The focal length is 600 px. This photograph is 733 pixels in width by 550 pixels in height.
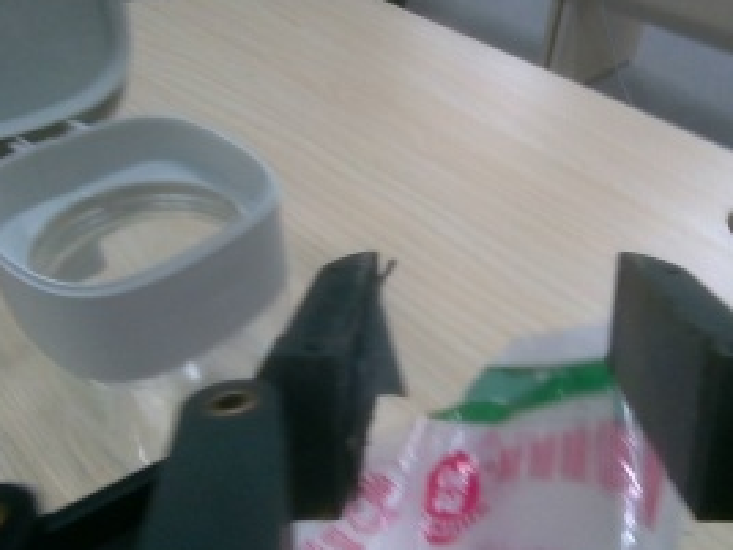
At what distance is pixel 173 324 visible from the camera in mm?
167

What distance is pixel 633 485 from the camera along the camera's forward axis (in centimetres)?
14.3

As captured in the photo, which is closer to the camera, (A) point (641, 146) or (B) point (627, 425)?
(B) point (627, 425)

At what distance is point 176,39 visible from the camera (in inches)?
19.48

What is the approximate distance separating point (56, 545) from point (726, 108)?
2.136m

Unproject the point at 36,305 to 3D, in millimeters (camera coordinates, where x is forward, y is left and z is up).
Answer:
(159, 81, -7)

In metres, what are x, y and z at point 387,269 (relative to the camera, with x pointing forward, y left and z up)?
(0.303, -0.011, 0.003)

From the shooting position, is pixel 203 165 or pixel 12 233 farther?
pixel 203 165

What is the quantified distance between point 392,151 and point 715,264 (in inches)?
8.12

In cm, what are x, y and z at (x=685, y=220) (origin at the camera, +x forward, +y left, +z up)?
(34.0, -19.4, 3.3)

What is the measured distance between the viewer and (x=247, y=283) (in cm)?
17.8

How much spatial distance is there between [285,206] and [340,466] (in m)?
0.277

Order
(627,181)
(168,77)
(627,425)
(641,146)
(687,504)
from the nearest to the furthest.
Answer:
1. (687,504)
2. (627,425)
3. (627,181)
4. (641,146)
5. (168,77)

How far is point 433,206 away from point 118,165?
7.12 inches

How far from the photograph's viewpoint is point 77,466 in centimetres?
23.0

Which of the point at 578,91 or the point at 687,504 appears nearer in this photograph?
the point at 687,504

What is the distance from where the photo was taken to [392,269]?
305 millimetres

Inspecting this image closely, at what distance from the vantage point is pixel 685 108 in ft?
5.718

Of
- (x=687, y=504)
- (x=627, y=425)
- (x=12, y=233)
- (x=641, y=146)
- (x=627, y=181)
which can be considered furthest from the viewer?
(x=641, y=146)

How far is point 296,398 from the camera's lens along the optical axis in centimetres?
7.4

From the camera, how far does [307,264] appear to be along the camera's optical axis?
0.307 m

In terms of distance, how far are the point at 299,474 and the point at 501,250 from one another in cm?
25.8

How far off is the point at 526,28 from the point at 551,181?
2016mm
